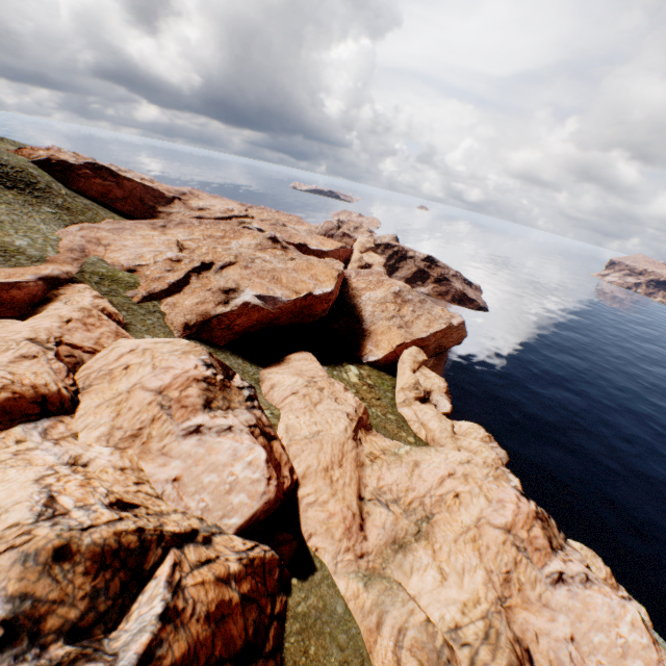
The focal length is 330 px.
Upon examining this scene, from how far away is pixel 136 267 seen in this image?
42.7 m

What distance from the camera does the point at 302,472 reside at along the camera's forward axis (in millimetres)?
24406

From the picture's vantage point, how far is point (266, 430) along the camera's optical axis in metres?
24.3

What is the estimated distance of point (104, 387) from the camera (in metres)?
22.4

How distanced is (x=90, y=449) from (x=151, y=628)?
1169 cm

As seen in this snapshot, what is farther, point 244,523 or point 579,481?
point 579,481

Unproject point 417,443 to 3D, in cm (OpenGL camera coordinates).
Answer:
(957, -1251, -3759)

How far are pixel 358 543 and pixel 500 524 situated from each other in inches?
397

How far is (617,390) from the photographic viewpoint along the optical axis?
66.2 m

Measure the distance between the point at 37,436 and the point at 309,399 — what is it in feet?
63.4

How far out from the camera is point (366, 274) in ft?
239

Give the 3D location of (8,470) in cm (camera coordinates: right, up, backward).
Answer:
(-1372, -584, -1409)

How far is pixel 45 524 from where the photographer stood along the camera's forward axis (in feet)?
36.1

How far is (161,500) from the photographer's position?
17797 mm

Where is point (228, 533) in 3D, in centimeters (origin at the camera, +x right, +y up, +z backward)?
(-563, -1078, -1792)

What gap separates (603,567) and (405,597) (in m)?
20.4

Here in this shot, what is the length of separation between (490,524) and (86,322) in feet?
114

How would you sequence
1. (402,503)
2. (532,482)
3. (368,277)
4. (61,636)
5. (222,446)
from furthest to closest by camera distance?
(368,277) > (532,482) > (402,503) > (222,446) > (61,636)

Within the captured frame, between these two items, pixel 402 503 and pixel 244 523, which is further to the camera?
pixel 402 503

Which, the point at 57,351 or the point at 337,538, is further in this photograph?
the point at 57,351

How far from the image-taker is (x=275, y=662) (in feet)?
48.0

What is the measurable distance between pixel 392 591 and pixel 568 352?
262 feet

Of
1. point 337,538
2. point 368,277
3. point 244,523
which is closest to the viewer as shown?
point 244,523
